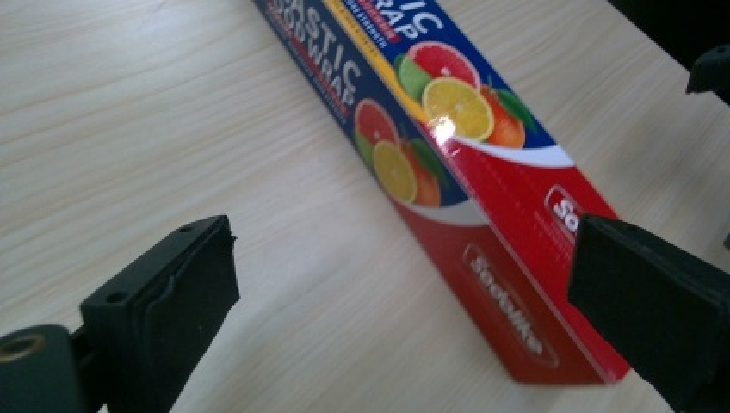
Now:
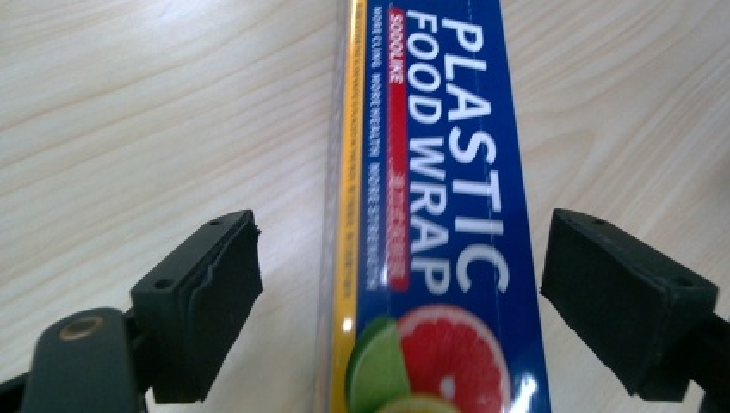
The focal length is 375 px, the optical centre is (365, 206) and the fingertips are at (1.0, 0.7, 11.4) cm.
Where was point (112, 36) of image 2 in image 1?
[96, 44]
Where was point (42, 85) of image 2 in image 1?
[34, 80]
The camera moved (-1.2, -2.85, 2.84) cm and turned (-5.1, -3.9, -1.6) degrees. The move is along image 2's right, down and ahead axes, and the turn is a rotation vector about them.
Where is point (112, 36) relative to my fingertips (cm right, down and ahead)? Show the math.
Same point in image 1: (96, 44)
Lens distortion: small
Corrected for the turn = (96, 44) rotated by (5.1, 3.9, 1.6) degrees = (127, 4)
Disparity in y = 4 - 36 = -32 px
Pixels from centre = 4 - 206 = -202 px
Depth = (focal length * move down - pixels from centre * move ahead) / disparity = (375 * (-2.85) - (-202) * 2.84) / (-32) = (-1068.75 - (-573.68)) / (-32) = -495.07 / (-32) = 15.5 cm
Right of the camera: about -10.6 cm
Down from the camera: about -7.1 cm
Offset = (right, down, depth) - fingertips = (-10.6, -7.1, 15.5) - (1.0, 0.7, 11.4) = (-11.6, -7.8, 4.1) cm
Between the fingers? no
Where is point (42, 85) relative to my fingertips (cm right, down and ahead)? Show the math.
Same point in image 1: (34, 80)
Lens distortion: small
Corrected for the turn = (34, 80) rotated by (5.1, 3.9, 1.6) degrees = (71, 41)
Disparity in y = 41 - 85 = -44 px
Pixels from centre = 41 - 206 = -165 px
Depth = (focal length * move down - pixels from centre * move ahead) / disparity = (375 * (-2.85) - (-165) * 2.84) / (-44) = (-1068.75 - (-468.6)) / (-44) = -600.15 / (-44) = 13.6 cm
Right of the camera = (x - centre x) * depth / focal length = (42 - 365) * 13.6 / 375 = -11.7 cm
Down from the camera = (y - centre y) * depth / focal length = (85 - 206) * 13.6 / 375 = -4.4 cm
Offset = (right, down, depth) - fingertips = (-11.7, -4.4, 13.6) - (1.0, 0.7, 11.4) = (-12.7, -5.1, 2.2) cm
Between the fingers? no
